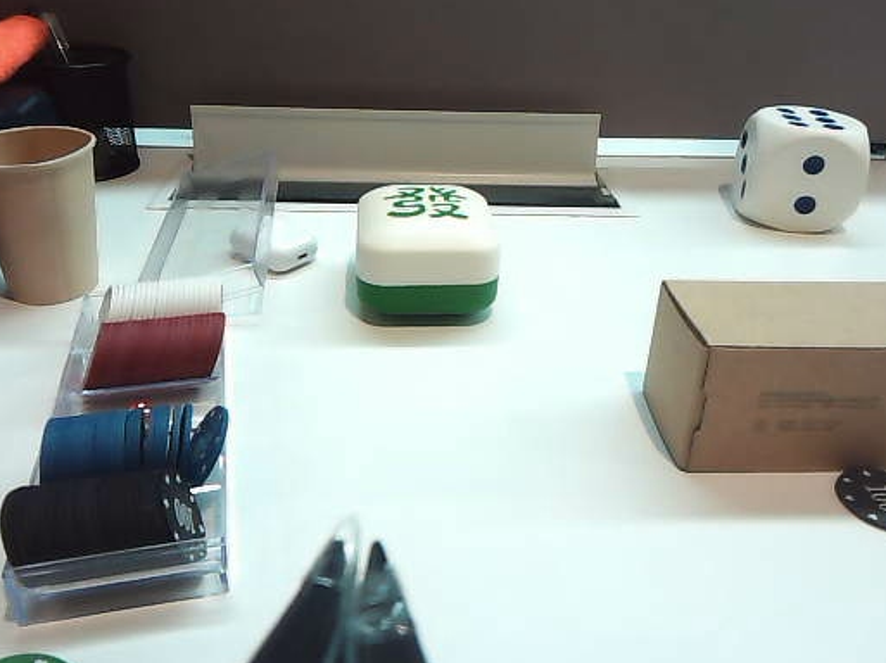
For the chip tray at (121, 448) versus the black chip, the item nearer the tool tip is the chip tray.
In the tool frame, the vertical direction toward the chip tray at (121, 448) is down.
